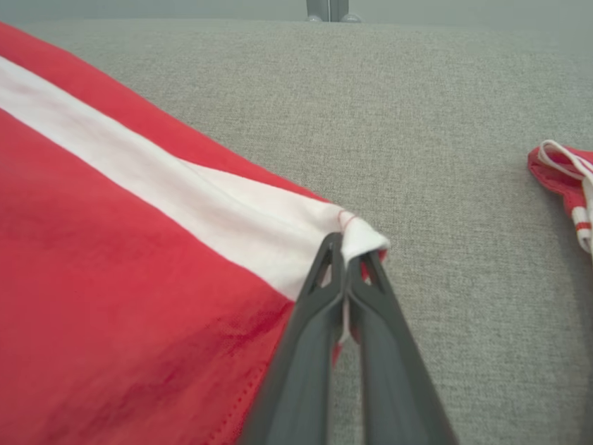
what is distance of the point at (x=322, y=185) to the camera I'd say 18.2cm.
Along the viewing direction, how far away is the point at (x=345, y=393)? Estimated at 12.4cm.
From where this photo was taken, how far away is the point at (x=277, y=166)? 19.2cm or so.
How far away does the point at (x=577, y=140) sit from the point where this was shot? Its depth is about 18.8cm.
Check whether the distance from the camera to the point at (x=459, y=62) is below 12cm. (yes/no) no
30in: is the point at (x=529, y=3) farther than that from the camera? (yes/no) no
